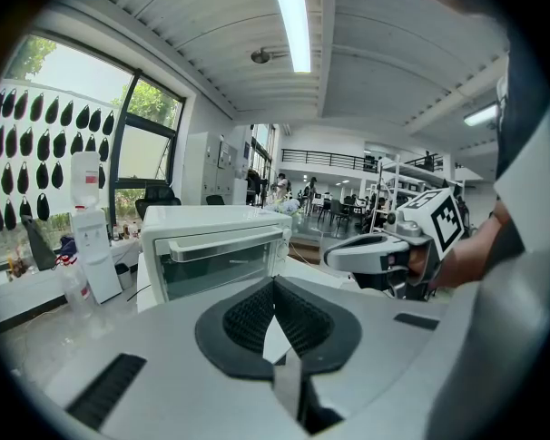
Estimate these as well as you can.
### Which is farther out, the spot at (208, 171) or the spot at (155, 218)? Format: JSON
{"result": "spot at (208, 171)"}

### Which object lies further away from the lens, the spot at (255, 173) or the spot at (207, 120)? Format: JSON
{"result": "spot at (255, 173)"}

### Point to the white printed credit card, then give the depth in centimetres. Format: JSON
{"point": null, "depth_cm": null}

